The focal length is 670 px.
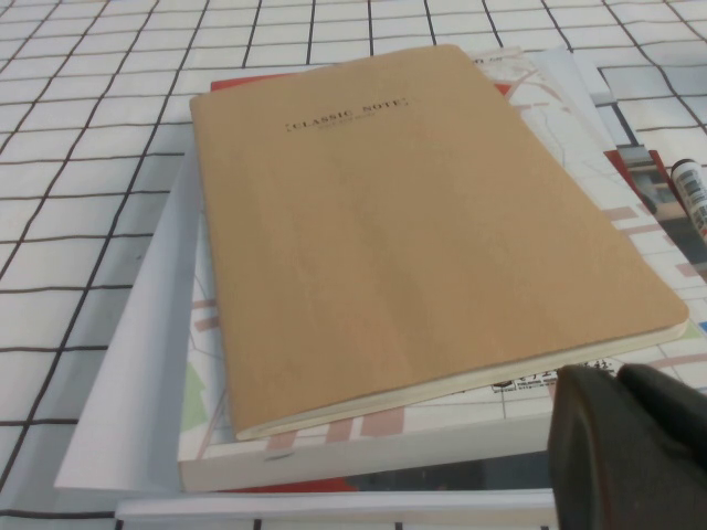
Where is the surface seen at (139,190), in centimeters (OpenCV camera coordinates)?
(-13.2, -4.9, 41.1)

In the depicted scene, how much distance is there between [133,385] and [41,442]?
0.181ft

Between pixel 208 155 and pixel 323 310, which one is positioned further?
pixel 208 155

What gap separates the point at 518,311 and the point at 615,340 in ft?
0.11

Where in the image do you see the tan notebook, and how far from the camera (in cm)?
(419, 220), 28.1 cm

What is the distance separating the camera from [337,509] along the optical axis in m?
0.23

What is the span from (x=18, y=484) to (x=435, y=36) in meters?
0.43

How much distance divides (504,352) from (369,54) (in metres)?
0.36

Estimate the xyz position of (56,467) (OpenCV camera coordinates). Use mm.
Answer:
(-121, 79, 274)

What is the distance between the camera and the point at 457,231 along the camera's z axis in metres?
0.27

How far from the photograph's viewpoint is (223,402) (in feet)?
0.77

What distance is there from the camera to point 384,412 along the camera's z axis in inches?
8.81

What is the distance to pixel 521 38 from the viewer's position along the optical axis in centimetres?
52.4

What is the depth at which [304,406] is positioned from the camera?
0.719 ft

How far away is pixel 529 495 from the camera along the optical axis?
0.732 ft

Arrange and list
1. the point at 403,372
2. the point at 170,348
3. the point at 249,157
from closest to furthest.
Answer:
the point at 403,372, the point at 170,348, the point at 249,157

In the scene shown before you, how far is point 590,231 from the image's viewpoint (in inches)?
10.46

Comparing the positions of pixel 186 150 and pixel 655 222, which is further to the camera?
pixel 186 150
